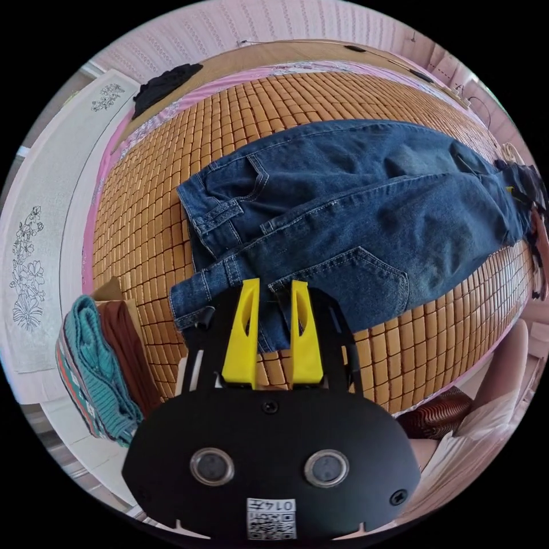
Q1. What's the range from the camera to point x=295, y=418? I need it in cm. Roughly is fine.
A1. It's 4 cm away.

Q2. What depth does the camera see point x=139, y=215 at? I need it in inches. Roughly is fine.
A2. Roughly 11 in.

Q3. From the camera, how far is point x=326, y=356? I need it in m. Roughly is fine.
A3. I'd say 0.07 m.

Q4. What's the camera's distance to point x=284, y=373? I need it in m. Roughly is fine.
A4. About 0.21 m.

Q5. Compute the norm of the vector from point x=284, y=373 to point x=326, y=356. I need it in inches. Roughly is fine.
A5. Around 7 in.

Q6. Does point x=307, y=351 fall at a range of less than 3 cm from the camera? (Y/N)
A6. N

